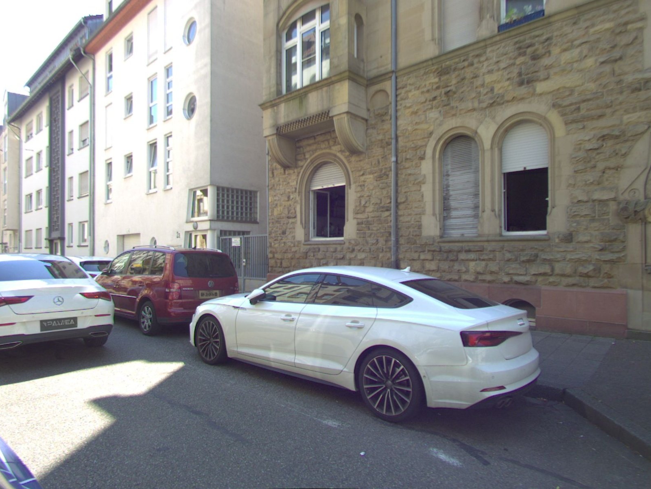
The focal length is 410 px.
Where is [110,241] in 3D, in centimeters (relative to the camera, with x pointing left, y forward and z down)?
(1085, 2030, -16)

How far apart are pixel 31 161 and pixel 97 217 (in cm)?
1580

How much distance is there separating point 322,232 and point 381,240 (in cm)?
392

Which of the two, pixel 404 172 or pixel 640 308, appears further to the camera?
pixel 404 172

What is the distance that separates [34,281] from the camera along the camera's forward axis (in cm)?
521

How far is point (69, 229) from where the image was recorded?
25.1 meters

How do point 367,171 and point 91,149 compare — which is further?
point 91,149

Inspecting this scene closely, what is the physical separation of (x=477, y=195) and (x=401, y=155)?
6.25 ft

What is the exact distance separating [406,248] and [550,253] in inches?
110

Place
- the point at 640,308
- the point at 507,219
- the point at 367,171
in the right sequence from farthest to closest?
the point at 367,171, the point at 507,219, the point at 640,308

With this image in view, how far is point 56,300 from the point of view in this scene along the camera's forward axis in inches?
200

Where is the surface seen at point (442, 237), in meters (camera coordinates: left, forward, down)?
(-2.42, 8.48, -0.13)

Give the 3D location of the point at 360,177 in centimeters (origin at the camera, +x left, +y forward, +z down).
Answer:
(-84, 981, -158)

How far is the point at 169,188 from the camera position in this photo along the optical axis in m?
16.2

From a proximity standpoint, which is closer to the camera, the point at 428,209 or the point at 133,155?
the point at 428,209

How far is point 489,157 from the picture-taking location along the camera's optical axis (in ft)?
25.6

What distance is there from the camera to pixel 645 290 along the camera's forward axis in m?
6.25

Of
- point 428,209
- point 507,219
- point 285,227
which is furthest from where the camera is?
point 285,227

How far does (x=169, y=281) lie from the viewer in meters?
6.98

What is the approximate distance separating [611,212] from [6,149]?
147ft

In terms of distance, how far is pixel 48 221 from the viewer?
26988 millimetres

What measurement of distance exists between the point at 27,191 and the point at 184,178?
2481 centimetres

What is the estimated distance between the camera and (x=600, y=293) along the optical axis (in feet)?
21.6
